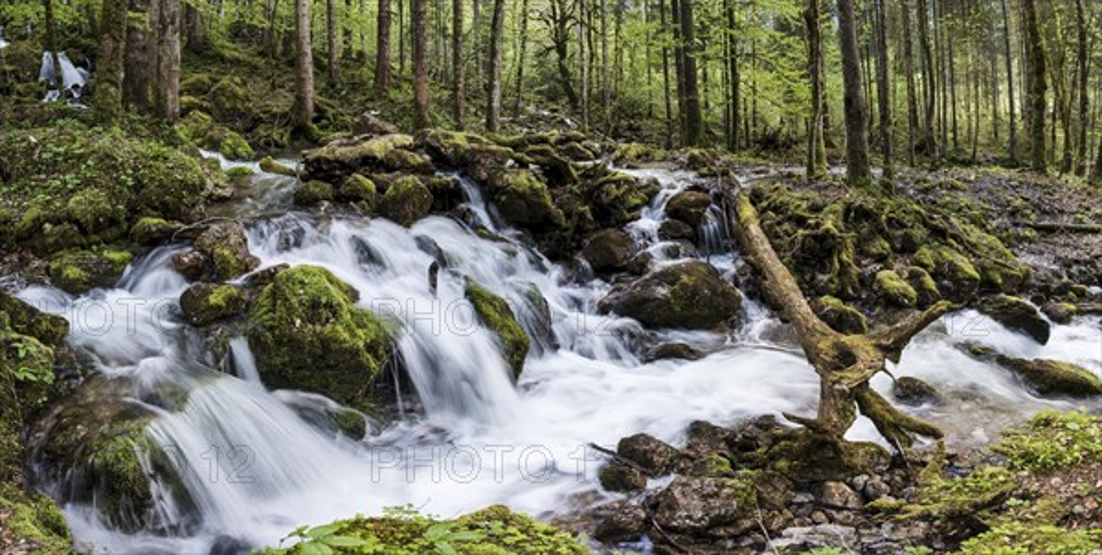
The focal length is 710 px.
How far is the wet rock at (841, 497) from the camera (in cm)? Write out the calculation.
Edge pixels: (819, 497), (864, 503)
Physical size: about 35.3 cm
Size in the image = sqrt((864 - 819)^2 + (503 - 497)^2) = 45 px
Distance from the camera = focal length * physical size / size in the image = 710 * 35.3 / 45 = 557.0 cm
